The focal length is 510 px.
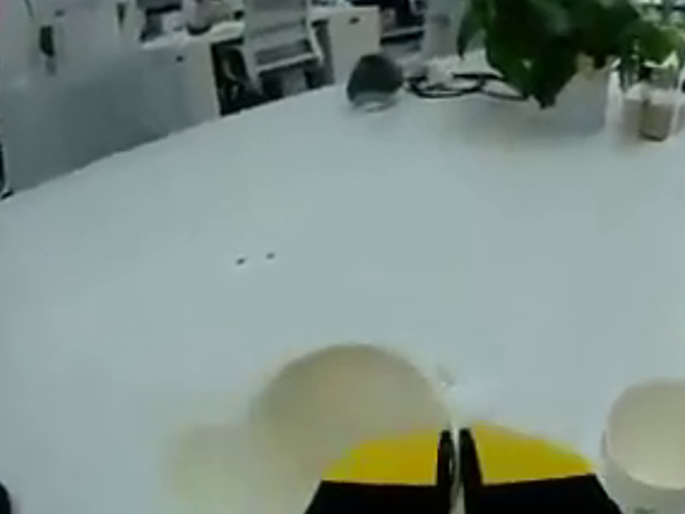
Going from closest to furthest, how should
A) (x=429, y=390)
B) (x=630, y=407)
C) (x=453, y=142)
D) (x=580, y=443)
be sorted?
(x=429, y=390) < (x=630, y=407) < (x=580, y=443) < (x=453, y=142)

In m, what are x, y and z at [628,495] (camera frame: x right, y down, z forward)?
(0.127, 0.120, 0.196)

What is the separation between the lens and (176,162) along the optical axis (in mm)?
904

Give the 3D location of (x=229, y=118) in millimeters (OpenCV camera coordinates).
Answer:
(-260, -298, 1092)

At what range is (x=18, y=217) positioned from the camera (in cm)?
81.5

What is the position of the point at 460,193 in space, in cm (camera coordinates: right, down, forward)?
(15.1, -8.2, 64.0)

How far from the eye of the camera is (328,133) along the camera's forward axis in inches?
36.01

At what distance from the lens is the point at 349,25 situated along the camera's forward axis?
2.99 metres

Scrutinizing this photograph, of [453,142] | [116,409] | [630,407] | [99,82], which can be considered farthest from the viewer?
[99,82]

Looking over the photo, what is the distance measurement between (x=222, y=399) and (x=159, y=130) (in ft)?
2.70

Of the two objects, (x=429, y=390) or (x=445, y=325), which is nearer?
(x=429, y=390)

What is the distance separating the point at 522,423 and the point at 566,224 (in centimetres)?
28.7

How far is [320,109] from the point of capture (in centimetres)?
104.8

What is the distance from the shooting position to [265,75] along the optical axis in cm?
288.4

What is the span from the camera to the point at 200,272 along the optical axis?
1.868 feet

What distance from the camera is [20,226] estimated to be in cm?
77.4

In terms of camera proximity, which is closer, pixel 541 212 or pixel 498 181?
pixel 541 212

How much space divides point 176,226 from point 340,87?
678 millimetres

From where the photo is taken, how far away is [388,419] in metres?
0.13

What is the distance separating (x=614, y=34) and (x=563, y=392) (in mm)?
585

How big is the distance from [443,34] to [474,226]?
3.809 feet

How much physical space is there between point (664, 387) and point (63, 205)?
2.992 ft

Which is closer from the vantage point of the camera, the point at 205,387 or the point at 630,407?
the point at 630,407
